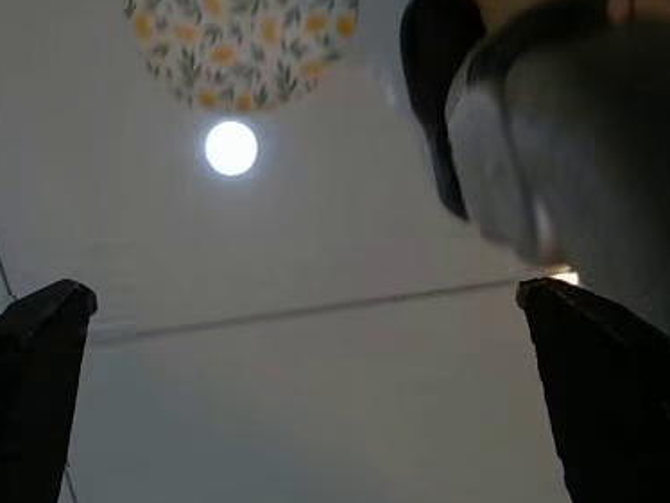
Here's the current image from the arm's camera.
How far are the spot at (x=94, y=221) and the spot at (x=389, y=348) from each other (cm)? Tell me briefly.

Just about 30.3 centimeters.

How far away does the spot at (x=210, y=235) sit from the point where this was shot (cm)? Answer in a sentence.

That's 66.8 centimeters.

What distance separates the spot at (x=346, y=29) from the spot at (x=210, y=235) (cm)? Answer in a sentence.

My estimate is 22.1 centimeters.

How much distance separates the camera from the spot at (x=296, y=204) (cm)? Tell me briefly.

Estimated at 66.0 centimeters.

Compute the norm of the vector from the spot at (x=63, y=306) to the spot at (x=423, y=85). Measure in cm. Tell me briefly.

~54.4 centimeters

